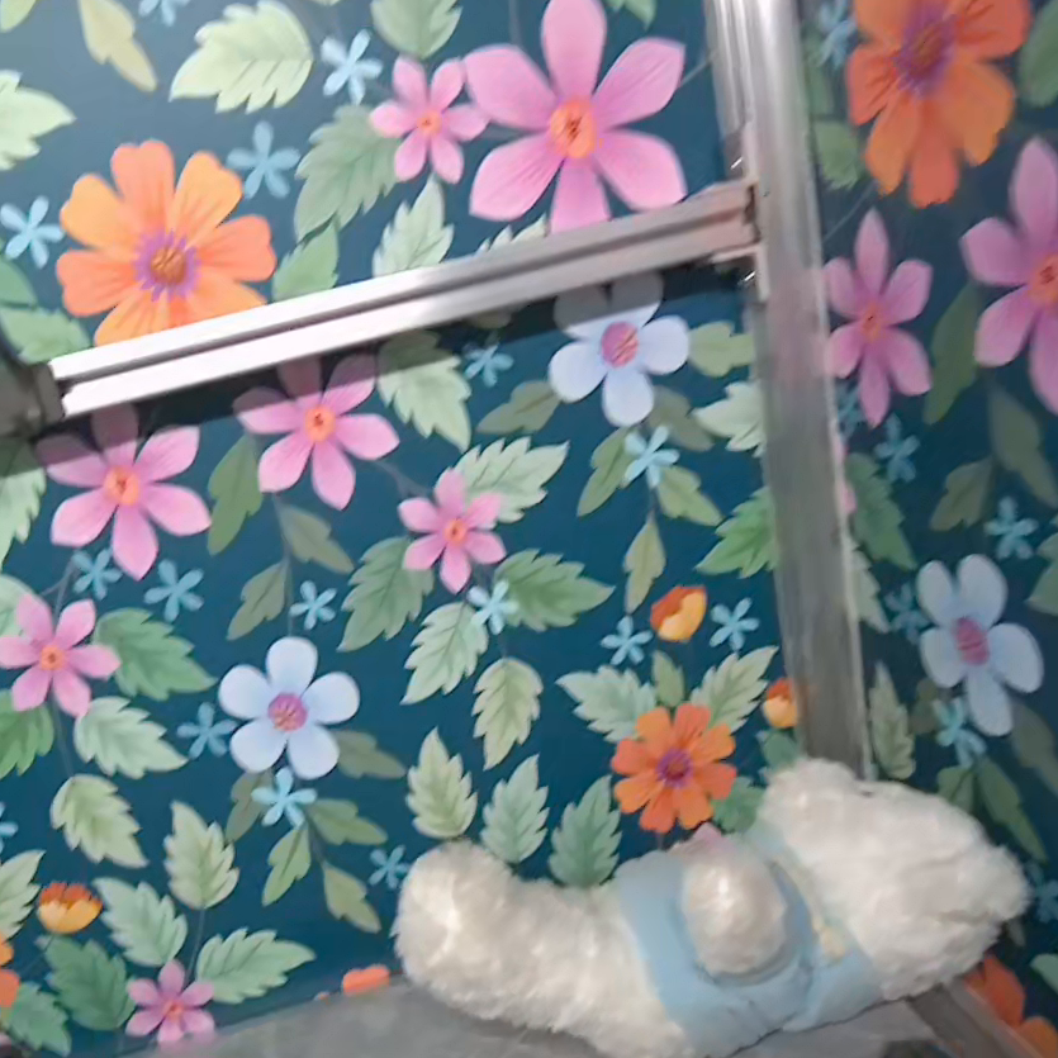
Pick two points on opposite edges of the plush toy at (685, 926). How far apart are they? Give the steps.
Actual span ≈ 26.4 cm
Edges: (426, 987), (1002, 852)
Apparent span = √((1002 - 426)² + (987 - 852)²) = 592 px
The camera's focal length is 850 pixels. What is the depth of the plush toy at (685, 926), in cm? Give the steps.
Depth = focal length × actual span / apparent span = 850 × 26.4 / 592 = 37.9 cm
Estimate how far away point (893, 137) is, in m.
0.403
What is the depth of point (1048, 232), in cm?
33.7
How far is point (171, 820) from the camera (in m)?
0.545
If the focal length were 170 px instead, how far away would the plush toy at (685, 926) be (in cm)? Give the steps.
Depth = focal length × actual span / apparent span = 170 × 26.4 / 592 = 7.6 cm
